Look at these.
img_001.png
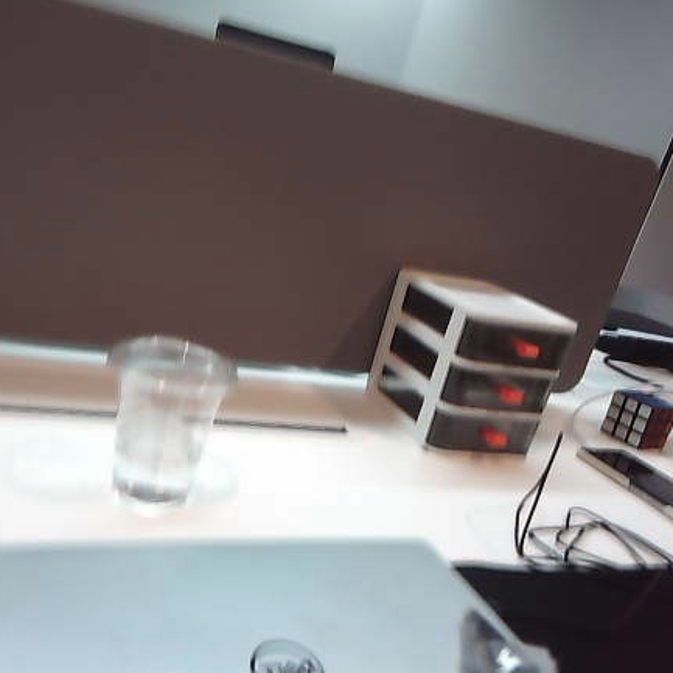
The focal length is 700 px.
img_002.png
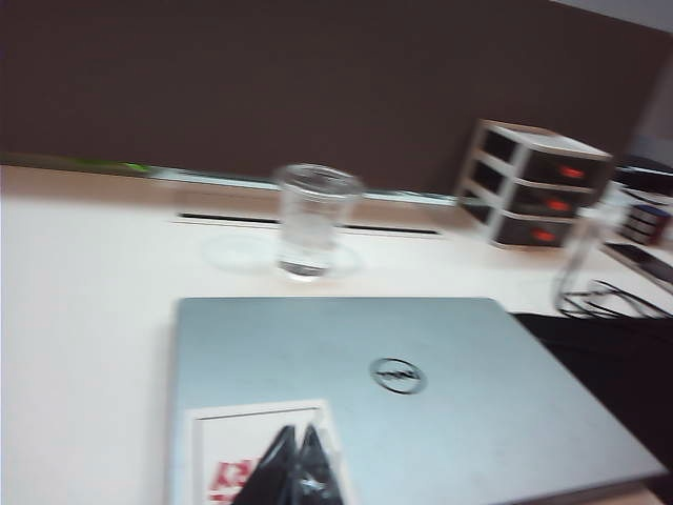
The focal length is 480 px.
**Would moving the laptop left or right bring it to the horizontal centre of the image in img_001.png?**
right

